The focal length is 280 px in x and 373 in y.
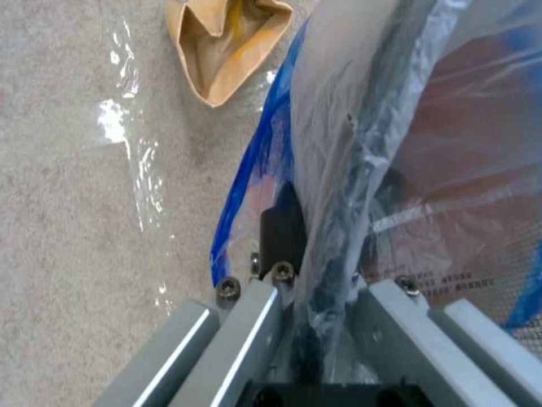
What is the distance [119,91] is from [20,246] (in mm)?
194

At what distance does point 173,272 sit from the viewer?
15.68 inches

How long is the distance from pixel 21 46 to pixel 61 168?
116mm

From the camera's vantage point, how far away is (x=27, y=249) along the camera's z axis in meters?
0.349

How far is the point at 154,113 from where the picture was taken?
37.7 centimetres

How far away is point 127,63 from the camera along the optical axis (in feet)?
1.192

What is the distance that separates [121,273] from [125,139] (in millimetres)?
139

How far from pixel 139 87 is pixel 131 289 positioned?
0.686 ft

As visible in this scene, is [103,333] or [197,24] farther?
[103,333]

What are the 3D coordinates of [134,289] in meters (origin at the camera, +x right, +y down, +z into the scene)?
(-0.191, 0.092, 0.386)

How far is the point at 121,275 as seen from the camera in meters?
0.380

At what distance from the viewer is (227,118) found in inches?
15.83

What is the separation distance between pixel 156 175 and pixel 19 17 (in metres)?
0.208

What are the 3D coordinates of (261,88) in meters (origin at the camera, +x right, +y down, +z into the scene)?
(-0.013, -0.127, 0.411)

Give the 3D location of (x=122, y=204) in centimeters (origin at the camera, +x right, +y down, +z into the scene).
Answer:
(-20.2, 0.3, 37.4)

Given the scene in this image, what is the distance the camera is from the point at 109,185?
368mm

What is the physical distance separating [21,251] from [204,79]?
28.7 cm

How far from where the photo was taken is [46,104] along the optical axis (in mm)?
344

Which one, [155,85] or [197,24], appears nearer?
[197,24]

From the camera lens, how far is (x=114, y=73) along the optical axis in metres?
0.361

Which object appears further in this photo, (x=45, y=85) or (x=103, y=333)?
(x=103, y=333)
